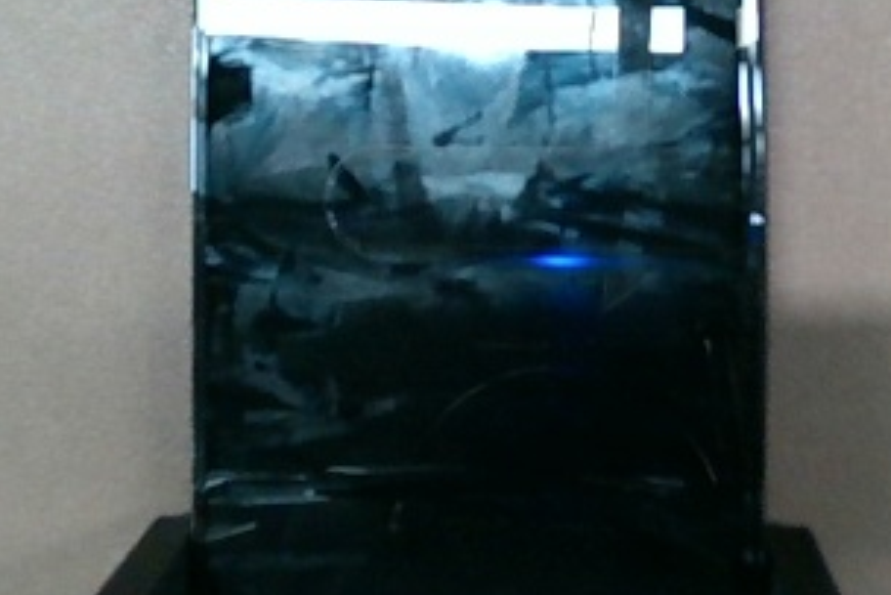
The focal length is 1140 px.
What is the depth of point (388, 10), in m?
0.14
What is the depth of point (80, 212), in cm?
15.4
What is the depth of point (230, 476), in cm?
13.9
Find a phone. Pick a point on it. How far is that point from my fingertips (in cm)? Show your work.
Where the fingertips would meet: at (492, 569), depth ≈ 16.4 cm
Phone: at (479, 150), depth ≈ 13.9 cm
Ahead = object depth − fingertip depth = 13.9 − 16.4 = -2.5 cm
Right of the fingertips ≈ 0.0 cm
Down from the fingertips ≈ -6.0 cm
Total distance = √(ahead² + right² + down²) = √((-2.5)² + 0.0² + (-6.0)²) = 6.5 cm
